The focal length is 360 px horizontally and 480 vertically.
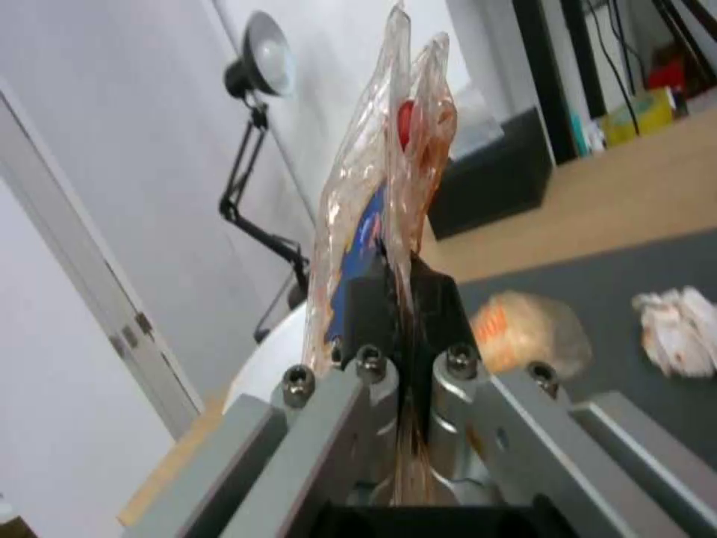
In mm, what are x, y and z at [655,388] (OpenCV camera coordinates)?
(227, 69, 276)

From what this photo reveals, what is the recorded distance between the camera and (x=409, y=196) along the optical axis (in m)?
0.13

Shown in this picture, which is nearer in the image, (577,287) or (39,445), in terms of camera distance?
(577,287)

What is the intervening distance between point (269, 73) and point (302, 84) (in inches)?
7.41

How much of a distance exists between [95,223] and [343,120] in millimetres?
645

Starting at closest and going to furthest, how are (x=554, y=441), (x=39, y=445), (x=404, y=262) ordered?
1. (x=554, y=441)
2. (x=404, y=262)
3. (x=39, y=445)

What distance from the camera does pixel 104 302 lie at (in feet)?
2.84

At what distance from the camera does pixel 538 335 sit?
32.5 cm

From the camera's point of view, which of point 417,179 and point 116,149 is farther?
point 116,149

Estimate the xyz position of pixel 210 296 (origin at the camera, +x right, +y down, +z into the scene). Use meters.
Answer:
(-0.474, 0.066, 1.145)

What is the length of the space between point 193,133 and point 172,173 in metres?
0.12

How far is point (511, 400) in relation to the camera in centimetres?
7.4

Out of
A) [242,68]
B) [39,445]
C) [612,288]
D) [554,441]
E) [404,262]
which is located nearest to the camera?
[554,441]

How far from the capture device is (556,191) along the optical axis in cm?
59.4

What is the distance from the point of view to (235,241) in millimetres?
1231

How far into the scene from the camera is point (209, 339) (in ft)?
3.65

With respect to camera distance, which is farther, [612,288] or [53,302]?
[53,302]

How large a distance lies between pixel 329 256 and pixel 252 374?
1.216 ft

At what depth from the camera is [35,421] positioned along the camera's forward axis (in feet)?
2.73

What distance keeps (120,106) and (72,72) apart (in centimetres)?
11.0

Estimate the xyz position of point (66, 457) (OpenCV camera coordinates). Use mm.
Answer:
(-691, 334, 848)

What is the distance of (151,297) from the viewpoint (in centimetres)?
99.2

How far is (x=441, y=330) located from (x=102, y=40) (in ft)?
4.03
